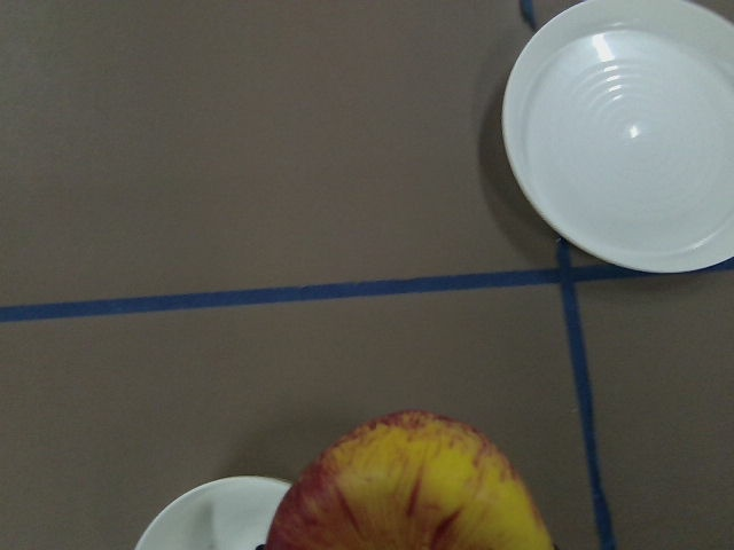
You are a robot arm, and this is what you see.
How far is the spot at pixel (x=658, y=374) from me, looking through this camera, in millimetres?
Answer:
I'd estimate 340 millimetres.
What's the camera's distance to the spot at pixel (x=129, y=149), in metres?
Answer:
Roughly 0.348 metres.
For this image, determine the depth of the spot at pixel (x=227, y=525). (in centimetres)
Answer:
Looks like 30.9 centimetres.
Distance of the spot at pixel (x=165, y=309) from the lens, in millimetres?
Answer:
335 millimetres, roughly.
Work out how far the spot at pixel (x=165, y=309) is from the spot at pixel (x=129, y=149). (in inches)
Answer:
Roughly 4.3 inches.
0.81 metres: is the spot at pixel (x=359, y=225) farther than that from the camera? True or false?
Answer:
false
